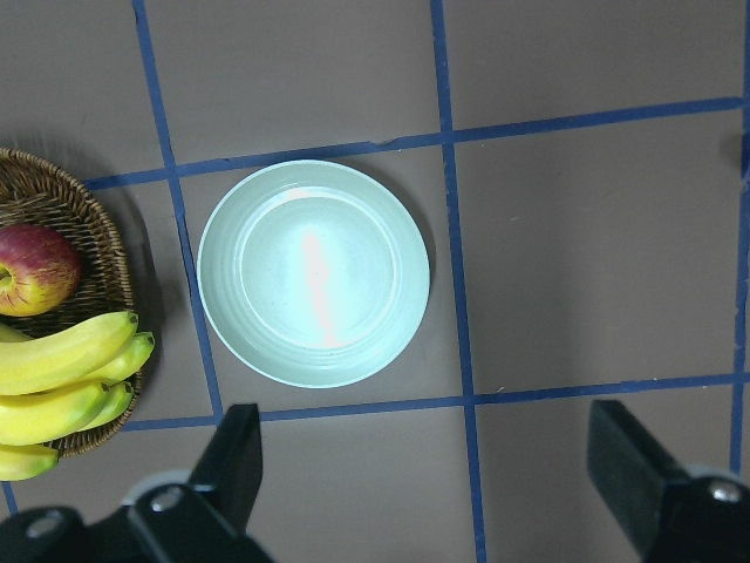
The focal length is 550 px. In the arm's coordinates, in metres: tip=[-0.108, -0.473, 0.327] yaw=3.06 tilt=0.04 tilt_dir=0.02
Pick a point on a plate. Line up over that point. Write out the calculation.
Plate: at (313, 266)
Where the gripper would land: (420, 250)
Error right in the image ≈ -0.094 m
Error up in the image ≈ -0.017 m
Image right, in the arm's axes = (cos(yaw), sin(yaw)) = (cos(3.06), sin(3.06)) = (-0.997, 0.082)
Image up, in the arm's axes = (-sin(yaw), cos(yaw)) = (-0.082, -0.997)
Move = error right · image right + error up · image up = -0.094 · (-0.997, 0.082) + (-0.017) · (-0.082, -0.997) = (0.095, 0.009) m
New position = tip + move = (-0.108, -0.473) + (0.095, 0.009) = (-0.013, -0.464) m
Length of the move = √(0.095² + 0.009²) = 0.095 m
Lined up to begin with (within 0.02 m)? 0.095 ≥ 0.02, so no
